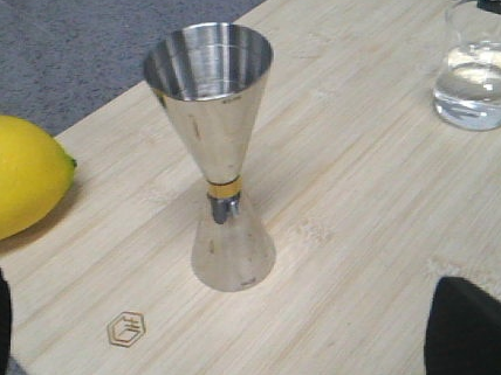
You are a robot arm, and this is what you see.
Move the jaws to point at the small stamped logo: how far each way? You'd go 42 millimeters left and 94 millimeters down.
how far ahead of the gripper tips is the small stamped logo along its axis The small stamped logo: 115 millimeters.
